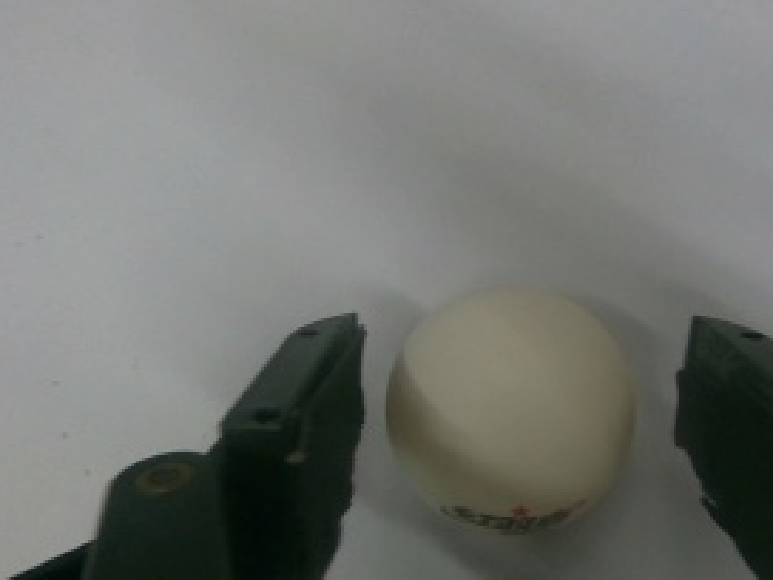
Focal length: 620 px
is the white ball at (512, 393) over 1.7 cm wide Yes.
